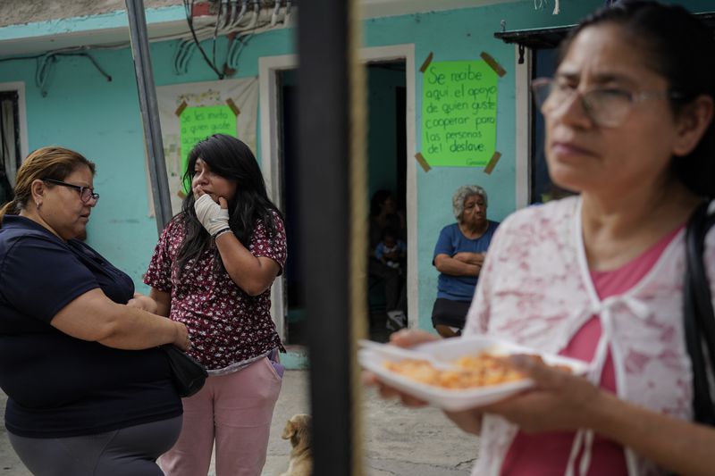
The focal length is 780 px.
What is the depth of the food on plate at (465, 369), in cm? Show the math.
Endpoints: (389, 370), (512, 361)
True size ~ 20.4 cm
Apparent size = sqrt((512 - 389)**2 + (370 - 361)**2) = 123 px
Depth = focal length * true size / apparent size = 780 * 20.4 / 123 = 129.4 cm
